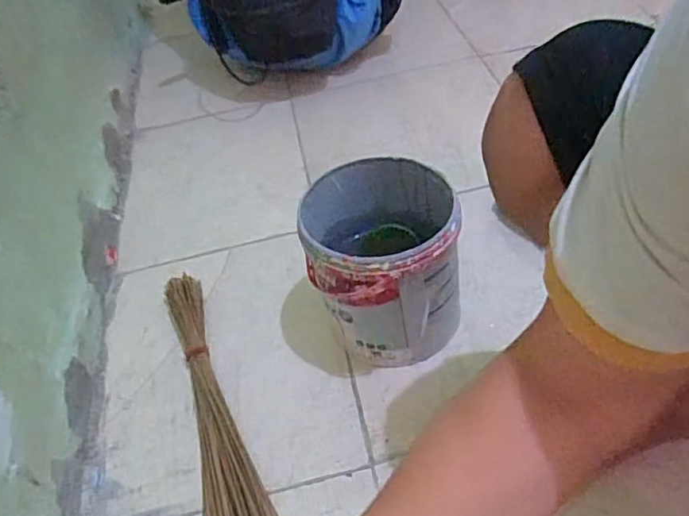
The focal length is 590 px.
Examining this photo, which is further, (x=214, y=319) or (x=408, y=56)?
(x=408, y=56)

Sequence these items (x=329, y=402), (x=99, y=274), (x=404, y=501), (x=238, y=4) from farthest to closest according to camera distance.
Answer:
(x=238, y=4) > (x=99, y=274) > (x=329, y=402) > (x=404, y=501)

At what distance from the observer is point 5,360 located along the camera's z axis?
2.052 ft

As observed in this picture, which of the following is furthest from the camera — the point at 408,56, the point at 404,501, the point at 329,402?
the point at 408,56

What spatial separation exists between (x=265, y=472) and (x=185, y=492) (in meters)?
0.088

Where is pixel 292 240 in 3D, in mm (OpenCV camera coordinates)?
(-78, -27, 910)

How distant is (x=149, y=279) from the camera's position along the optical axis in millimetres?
890

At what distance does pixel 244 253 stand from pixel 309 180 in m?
0.200

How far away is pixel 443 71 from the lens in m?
1.184

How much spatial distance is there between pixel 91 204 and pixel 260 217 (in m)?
0.261

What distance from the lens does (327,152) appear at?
3.499 feet

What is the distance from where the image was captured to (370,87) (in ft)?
3.908

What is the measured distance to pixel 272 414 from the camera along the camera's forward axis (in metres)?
0.703

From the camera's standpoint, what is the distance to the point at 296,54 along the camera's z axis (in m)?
1.164

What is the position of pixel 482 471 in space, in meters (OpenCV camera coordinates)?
(0.080, 0.124, 0.336)

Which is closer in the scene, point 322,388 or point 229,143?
point 322,388

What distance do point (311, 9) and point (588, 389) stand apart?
3.174 ft

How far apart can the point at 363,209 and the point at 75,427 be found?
1.406 feet

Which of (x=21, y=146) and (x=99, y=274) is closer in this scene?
(x=21, y=146)

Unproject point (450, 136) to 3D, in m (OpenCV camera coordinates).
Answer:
(0.190, -0.216, 1.035)

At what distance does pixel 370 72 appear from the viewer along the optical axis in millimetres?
1239

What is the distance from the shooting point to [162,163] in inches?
42.98

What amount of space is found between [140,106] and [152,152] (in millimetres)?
181
